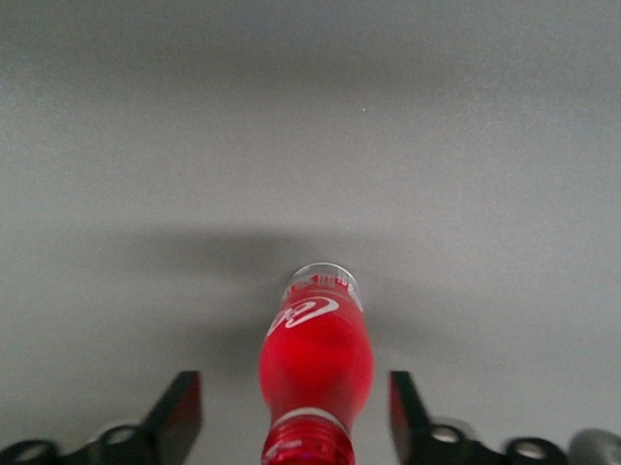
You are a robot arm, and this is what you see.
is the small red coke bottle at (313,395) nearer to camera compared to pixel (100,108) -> yep
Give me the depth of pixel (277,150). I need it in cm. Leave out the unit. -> 28.3
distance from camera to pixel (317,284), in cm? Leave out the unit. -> 23.9
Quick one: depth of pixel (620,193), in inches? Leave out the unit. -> 11.0
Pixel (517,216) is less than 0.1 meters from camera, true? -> nope
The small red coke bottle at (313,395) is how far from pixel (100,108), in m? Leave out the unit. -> 0.239
